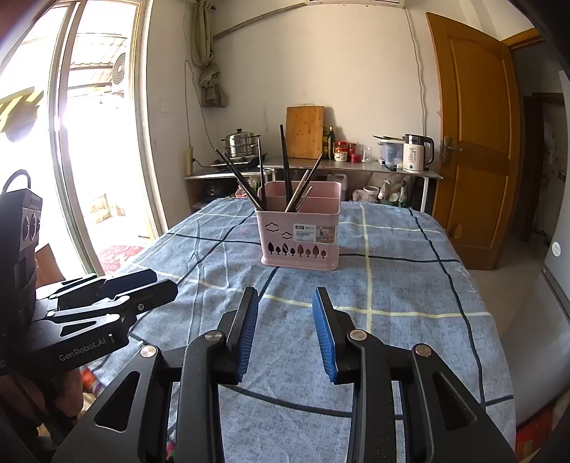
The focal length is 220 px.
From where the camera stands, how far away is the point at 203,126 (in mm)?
1660

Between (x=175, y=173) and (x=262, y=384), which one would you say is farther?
(x=175, y=173)

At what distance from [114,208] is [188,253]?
3.885 m

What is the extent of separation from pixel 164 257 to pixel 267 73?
1795mm

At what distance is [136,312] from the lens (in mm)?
124

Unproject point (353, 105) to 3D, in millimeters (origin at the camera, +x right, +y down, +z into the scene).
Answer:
(549, -1052, 1434)

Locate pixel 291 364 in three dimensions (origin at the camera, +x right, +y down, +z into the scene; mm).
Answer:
(9, 150, 231)

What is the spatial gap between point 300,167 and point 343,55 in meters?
1.088

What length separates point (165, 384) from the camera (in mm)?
61

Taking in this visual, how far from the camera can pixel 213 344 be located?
7.4cm

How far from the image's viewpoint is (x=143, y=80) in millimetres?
989

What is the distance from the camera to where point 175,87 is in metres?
1.251

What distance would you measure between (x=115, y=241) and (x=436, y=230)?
3092mm

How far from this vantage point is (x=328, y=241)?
37.4 cm

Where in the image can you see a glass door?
(88, 141)

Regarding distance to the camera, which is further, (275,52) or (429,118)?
(275,52)

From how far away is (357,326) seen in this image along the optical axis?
270mm

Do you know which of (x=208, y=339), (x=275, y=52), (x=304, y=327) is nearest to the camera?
(x=208, y=339)
